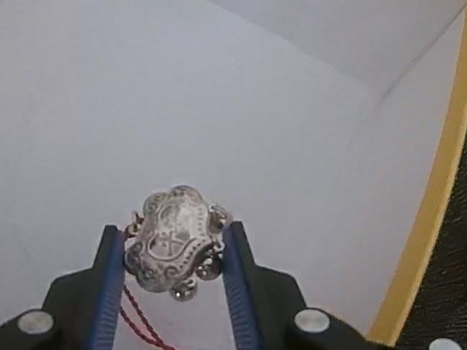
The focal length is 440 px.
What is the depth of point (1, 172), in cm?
21.3
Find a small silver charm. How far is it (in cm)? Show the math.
Pixel: (178, 249)
Opposite edges: (146, 289), (206, 201)
Span in pixels = sqrt((206 - 146)^2 + (289 - 201)^2) = 107 px
True span: about 3.1 cm
Depth = focal length * true span / span in pixels = 440 * 3.1 / 107 = 12.7 cm
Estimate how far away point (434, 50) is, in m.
0.18
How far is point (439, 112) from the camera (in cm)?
14.0
